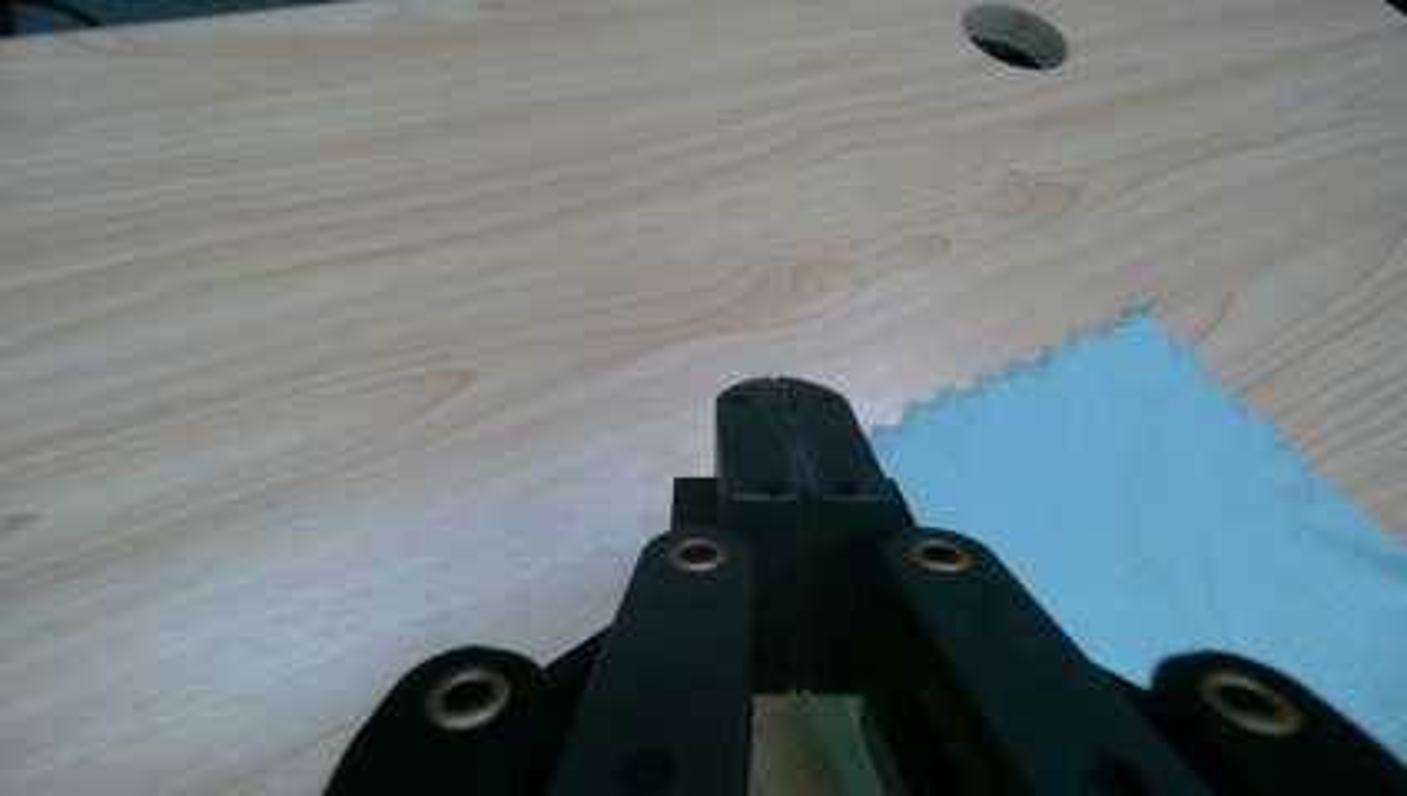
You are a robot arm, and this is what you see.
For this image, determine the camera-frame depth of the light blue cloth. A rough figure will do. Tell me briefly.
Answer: Close to 8 in.
